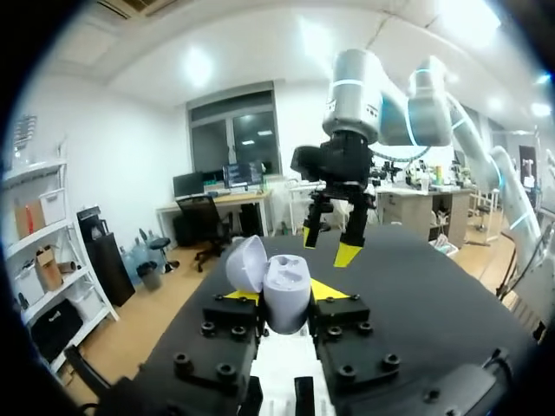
Looking at pixel (300, 163) and the earbud case @ (287, 290), the camera sits closer to the earbud case @ (287, 290).
The z-distance from the camera to pixel (338, 242) is 58.4 centimeters.
The depth at pixel (236, 217) is 236.6 centimeters.
The range from the camera to pixel (191, 274) is 179.2 centimeters.
Checking pixel (153, 335) against pixel (301, 105), the one with less depth is pixel (153, 335).
Pixel (353, 271) has a depth from the camera of 40.1 centimeters.
